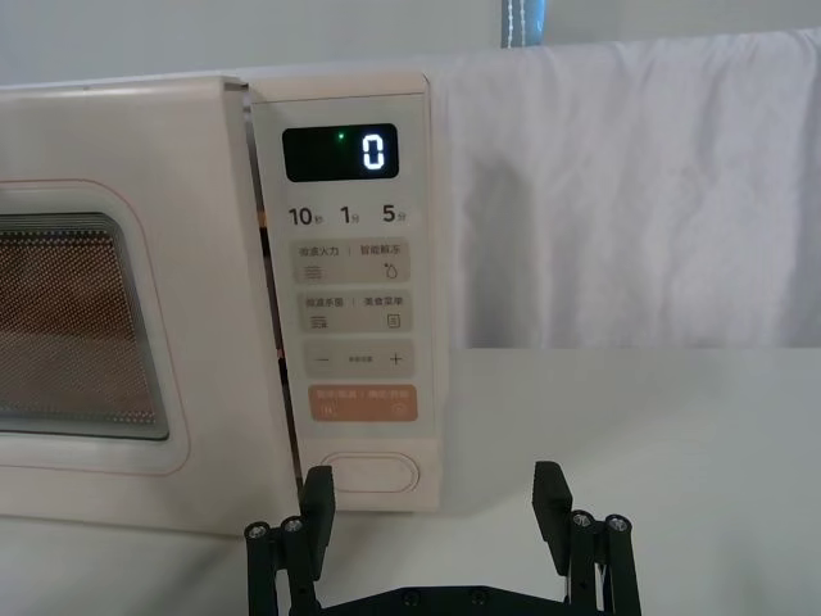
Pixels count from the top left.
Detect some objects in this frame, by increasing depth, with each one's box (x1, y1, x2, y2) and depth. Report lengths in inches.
white microwave oven: [0, 72, 448, 534], 9.5 in
white curtain: [434, 31, 821, 348], 21.7 in

